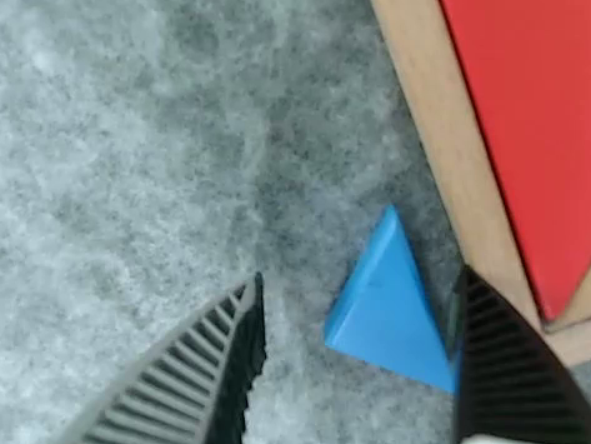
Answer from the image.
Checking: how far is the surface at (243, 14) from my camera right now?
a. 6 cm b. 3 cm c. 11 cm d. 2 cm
c.
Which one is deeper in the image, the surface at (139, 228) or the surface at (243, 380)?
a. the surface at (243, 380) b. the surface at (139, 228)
b.
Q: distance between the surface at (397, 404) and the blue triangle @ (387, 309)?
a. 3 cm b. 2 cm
a.
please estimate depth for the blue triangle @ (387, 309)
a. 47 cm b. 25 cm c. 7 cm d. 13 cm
d.
